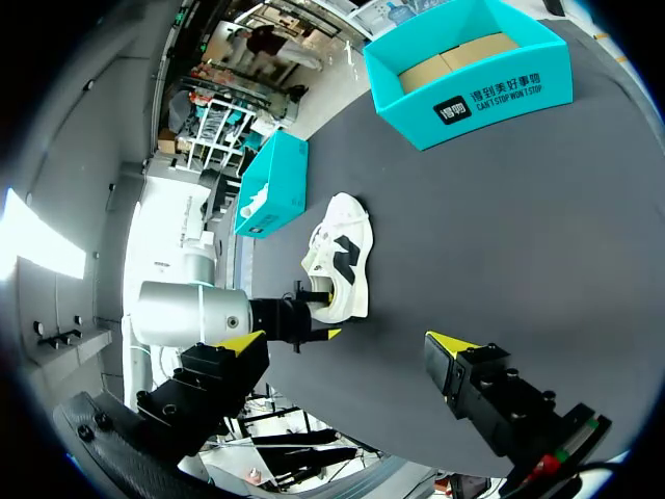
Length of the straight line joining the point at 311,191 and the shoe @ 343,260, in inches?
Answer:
That's roughly 13.5in.
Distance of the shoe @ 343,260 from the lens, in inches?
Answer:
The depth is 17.0in.
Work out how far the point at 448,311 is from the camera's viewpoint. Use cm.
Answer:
Close to 32.5cm.
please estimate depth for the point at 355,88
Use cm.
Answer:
Close to 190.6cm.
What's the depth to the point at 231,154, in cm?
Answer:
Somewhere near 370.9cm.
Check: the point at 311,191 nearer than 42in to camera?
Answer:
Yep.
